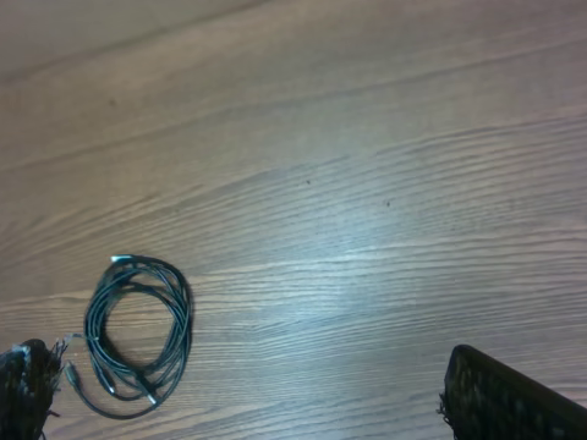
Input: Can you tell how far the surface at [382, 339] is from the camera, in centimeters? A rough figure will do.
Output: 46 centimeters
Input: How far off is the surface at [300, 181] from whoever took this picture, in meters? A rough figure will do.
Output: 0.51 meters
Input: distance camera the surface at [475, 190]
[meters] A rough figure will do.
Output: 0.48 meters
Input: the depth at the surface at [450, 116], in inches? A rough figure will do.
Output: 20 inches
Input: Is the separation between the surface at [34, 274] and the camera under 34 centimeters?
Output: no
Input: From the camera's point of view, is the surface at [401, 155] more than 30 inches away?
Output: no
